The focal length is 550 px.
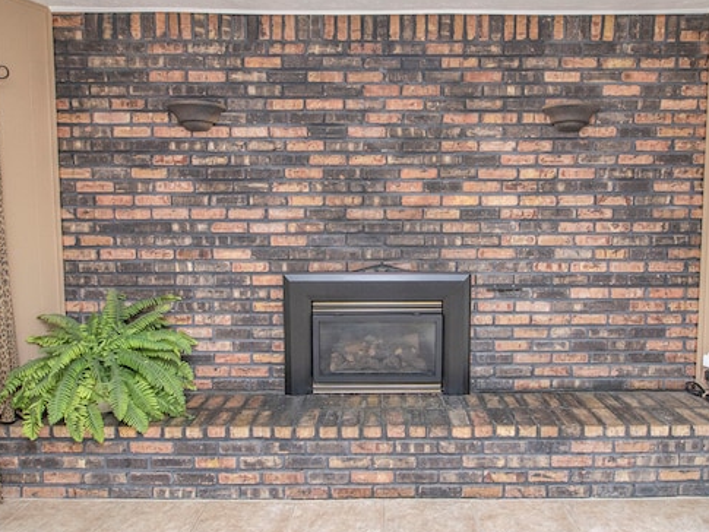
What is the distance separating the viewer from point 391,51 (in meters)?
3.03

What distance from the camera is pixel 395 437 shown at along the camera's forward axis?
271 centimetres

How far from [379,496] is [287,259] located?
1.35 metres

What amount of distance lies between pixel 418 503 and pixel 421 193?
63.8 inches

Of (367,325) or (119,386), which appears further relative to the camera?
(367,325)

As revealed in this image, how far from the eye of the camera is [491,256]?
10.2ft

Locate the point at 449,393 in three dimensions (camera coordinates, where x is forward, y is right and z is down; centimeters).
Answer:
(314, 55, 73)

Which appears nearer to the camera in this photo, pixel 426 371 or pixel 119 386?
pixel 119 386

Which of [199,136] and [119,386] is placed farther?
[199,136]

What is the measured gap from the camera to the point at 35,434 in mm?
2687

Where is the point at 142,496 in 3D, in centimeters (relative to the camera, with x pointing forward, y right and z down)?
(277, -104, 113)

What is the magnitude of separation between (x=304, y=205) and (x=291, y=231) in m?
0.17

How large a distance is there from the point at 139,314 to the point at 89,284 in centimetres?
33

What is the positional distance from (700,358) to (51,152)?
12.6 ft

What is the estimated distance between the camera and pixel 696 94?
117 inches

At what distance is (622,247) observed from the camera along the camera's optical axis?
306 cm

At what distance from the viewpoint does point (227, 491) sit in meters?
2.76

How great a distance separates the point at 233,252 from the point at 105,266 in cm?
73

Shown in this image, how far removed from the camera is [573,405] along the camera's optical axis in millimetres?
2930

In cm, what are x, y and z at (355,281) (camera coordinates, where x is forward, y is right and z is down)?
(313, 1, 9)

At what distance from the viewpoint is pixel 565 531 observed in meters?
2.40
